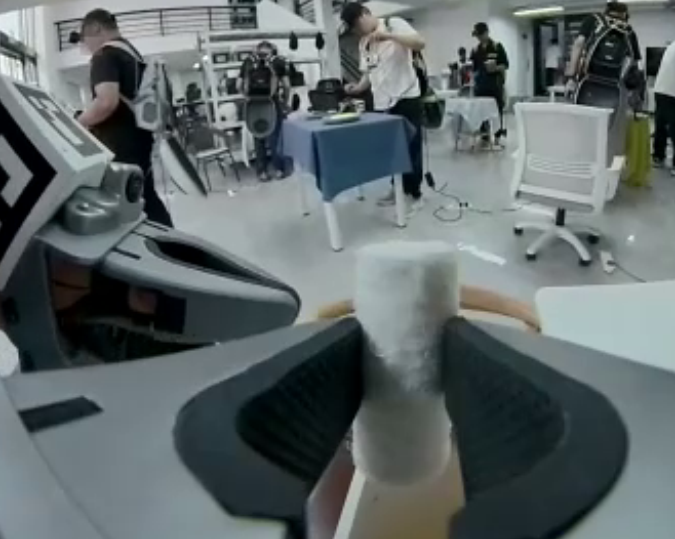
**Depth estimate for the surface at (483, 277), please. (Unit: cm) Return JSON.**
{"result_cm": 156}

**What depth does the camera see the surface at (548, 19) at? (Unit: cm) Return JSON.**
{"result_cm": 333}

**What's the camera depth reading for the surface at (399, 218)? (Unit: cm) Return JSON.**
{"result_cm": 213}

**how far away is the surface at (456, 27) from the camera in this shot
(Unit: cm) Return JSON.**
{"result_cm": 385}

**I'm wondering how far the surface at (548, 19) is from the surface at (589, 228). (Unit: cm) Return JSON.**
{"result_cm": 479}

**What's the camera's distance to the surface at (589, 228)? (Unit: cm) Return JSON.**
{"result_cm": 155}

